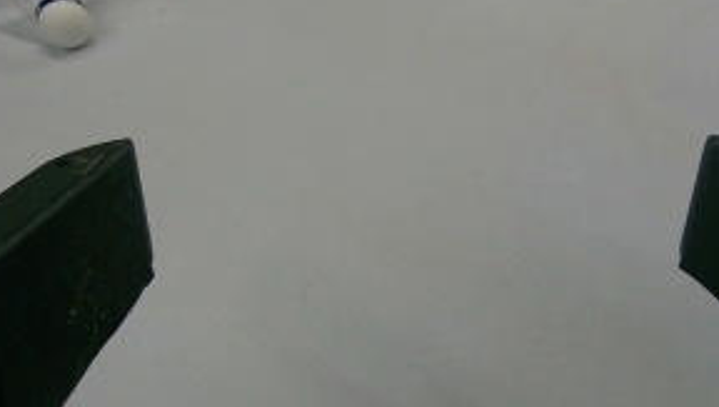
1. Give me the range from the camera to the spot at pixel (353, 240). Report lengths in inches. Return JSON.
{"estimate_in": 7.2}
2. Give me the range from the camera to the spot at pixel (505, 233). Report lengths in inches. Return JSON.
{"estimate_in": 7.1}
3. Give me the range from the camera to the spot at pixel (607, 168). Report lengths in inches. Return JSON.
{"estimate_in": 7.8}
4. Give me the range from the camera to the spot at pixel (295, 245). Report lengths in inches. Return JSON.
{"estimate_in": 7.3}
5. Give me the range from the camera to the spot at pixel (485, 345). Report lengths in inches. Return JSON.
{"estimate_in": 6.0}
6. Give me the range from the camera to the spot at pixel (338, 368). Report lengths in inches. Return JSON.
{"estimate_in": 5.9}
